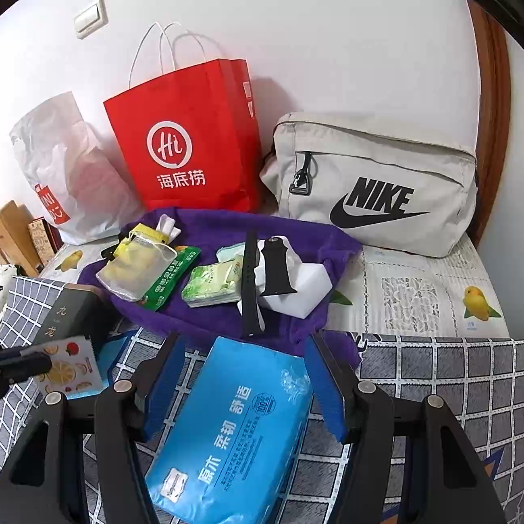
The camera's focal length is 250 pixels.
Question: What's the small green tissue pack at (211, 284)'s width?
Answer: 4.8cm

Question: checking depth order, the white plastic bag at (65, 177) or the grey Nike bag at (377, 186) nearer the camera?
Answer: The grey Nike bag

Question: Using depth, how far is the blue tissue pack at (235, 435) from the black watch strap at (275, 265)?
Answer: 15.6cm

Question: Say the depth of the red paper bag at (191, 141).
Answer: 33.5cm

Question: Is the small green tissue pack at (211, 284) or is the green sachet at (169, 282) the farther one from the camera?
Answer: The green sachet

